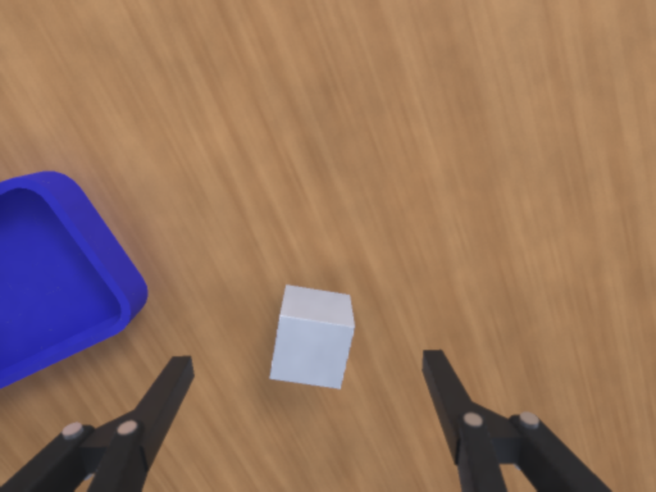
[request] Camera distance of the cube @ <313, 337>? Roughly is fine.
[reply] 192 mm
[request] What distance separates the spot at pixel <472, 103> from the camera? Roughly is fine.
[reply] 194 mm
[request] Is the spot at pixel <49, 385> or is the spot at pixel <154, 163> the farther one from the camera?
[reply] the spot at pixel <49, 385>
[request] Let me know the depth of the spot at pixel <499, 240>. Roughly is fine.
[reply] 216 mm
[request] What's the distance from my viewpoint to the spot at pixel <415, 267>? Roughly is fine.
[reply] 220 mm
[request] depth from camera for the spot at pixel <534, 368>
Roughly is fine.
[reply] 242 mm
